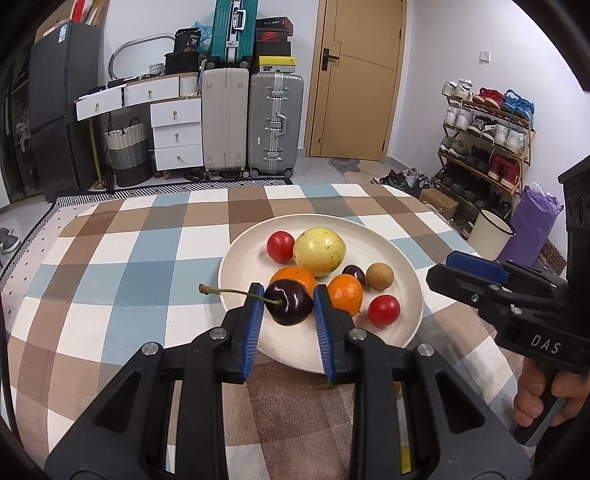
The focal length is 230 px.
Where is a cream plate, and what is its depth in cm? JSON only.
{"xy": [246, 262], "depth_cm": 26.4}
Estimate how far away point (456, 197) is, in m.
1.386
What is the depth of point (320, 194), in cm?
45.3
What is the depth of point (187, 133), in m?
1.417
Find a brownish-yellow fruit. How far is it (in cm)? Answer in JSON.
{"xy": [379, 274], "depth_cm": 23.2}
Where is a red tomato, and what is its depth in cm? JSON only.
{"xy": [279, 245], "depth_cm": 26.3}
